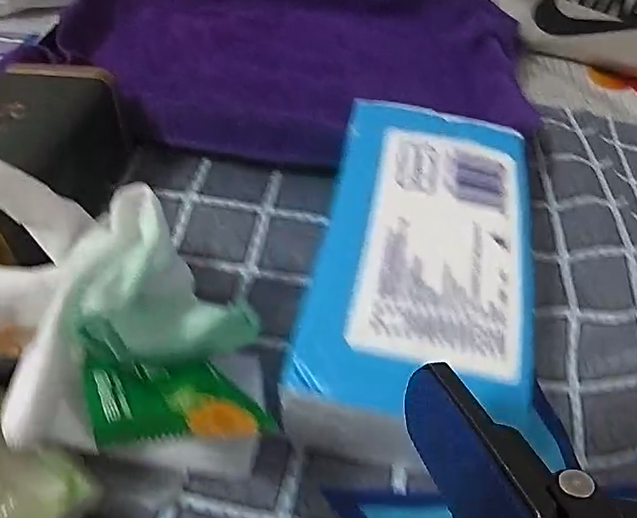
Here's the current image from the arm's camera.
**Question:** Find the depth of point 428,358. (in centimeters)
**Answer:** Looks like 18.0 centimeters.

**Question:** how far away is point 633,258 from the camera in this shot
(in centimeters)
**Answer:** Looks like 27.2 centimeters.

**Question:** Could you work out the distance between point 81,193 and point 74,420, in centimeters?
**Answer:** Roughly 14.5 centimeters.

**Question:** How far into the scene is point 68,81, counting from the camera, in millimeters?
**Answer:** 256 millimeters or so.

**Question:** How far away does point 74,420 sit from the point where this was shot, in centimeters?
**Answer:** Maybe 15.4 centimeters.

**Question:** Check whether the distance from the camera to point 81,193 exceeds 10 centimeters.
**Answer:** Yep.

